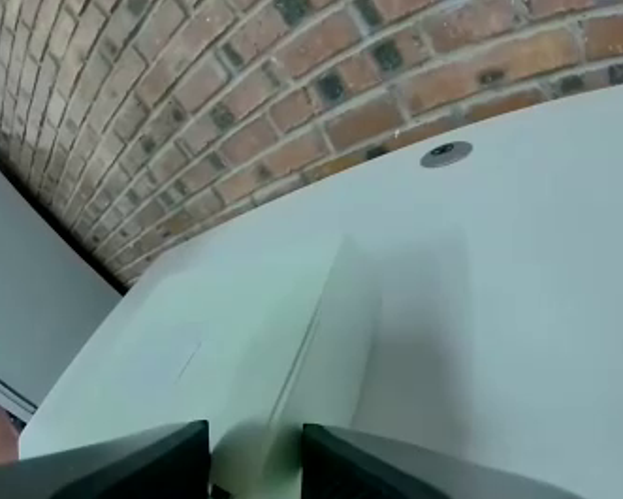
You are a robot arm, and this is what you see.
checking depth order, pixel 492,434 or pixel 509,326 nearer the camera?
Pixel 492,434.
Pixel 15,225 and pixel 384,196: which one is nearer to the camera?
Pixel 384,196.
Please tell me the depth of pixel 138,57 as seen from the camera.
Approximately 39.4 cm.
Where along the depth axis is pixel 452,452, counting from the camera?
Approximately 10.5 cm.
How far are pixel 384,196 and pixel 228,328 from each other?
Approximately 23.7 cm.
How far is pixel 228,328 from where the picture was taken?
Approximately 13.6 cm.
